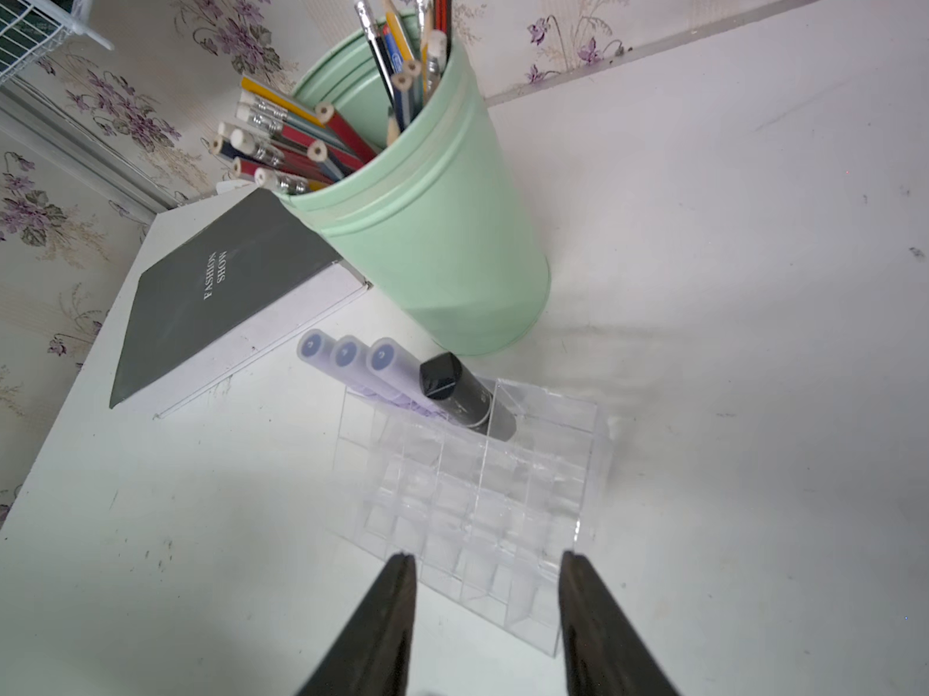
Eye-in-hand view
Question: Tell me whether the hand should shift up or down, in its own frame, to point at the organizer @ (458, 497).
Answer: For pointing at the organizer @ (458, 497), the required vertical shift in the tool frame is down.

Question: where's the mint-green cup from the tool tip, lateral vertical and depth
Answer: You'd move 0.025 m to the left, 0.058 m up and 0.118 m forward.

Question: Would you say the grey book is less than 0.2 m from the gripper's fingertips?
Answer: no

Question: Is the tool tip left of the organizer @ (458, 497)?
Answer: no

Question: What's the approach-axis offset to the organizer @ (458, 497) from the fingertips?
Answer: 0.118 m in the pointing direction.

